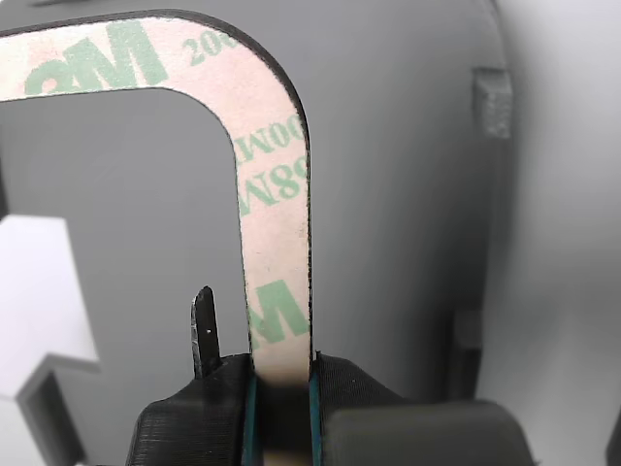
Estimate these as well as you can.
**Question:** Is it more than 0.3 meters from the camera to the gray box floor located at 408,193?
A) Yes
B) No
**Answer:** B) No

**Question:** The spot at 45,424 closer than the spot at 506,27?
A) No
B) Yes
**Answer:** A) No

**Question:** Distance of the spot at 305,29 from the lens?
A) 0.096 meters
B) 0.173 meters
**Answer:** B) 0.173 meters

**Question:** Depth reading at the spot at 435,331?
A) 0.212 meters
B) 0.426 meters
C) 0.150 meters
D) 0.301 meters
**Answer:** A) 0.212 meters

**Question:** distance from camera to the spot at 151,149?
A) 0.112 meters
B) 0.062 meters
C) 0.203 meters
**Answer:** C) 0.203 meters

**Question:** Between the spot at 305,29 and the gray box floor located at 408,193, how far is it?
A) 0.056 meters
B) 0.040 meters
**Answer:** A) 0.056 meters

